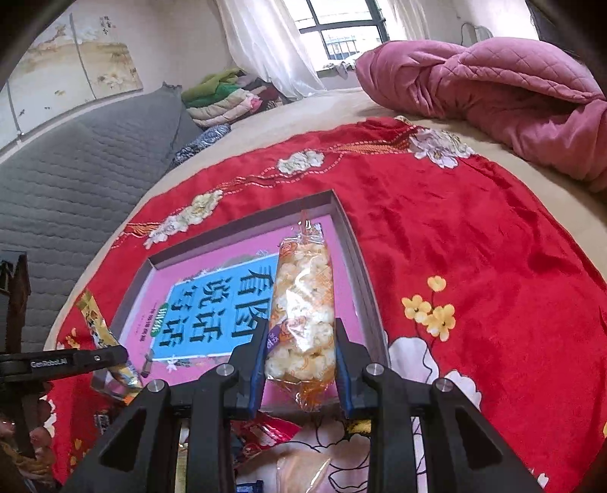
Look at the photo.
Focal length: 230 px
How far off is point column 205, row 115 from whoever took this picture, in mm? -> It's roughly 1426 mm from the lens.
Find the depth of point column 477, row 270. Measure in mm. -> 158 mm or so.
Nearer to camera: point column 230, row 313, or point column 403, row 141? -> Point column 230, row 313 is closest.
